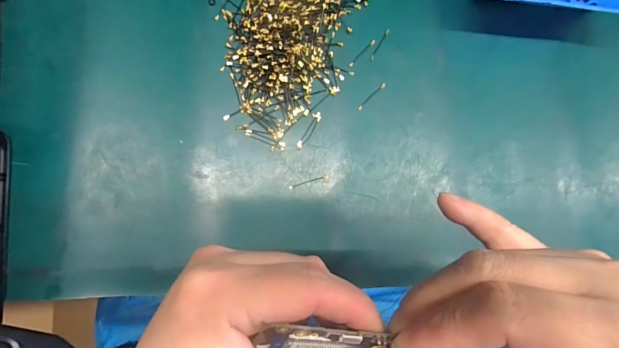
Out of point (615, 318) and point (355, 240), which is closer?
point (615, 318)

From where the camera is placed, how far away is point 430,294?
0.119 m

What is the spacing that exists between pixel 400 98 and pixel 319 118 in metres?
0.062

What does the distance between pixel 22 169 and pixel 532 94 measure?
356 mm

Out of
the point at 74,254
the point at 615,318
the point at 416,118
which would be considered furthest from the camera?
the point at 416,118

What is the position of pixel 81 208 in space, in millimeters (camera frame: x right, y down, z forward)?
(-140, 21, 207)

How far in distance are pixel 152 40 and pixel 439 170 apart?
21.4cm

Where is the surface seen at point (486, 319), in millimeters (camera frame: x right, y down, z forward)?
(53, 43, 100)

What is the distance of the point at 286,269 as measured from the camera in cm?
12.0

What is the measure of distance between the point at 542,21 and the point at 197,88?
0.266 m

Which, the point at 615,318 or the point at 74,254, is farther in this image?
the point at 74,254

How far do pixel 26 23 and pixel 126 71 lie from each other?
65 millimetres

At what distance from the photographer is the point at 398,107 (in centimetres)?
24.3

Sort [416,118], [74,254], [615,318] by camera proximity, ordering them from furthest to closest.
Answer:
[416,118] → [74,254] → [615,318]

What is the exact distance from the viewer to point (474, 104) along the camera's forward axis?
0.253m

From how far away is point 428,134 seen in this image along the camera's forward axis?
9.59 inches

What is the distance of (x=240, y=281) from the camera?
0.112 metres

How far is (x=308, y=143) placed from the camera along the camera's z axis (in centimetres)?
22.9

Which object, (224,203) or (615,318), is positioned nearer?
(615,318)

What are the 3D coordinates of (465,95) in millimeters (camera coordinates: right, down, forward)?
(116, -58, 253)

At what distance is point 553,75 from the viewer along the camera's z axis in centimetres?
26.6

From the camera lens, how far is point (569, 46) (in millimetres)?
268

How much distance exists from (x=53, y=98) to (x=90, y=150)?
0.039 metres
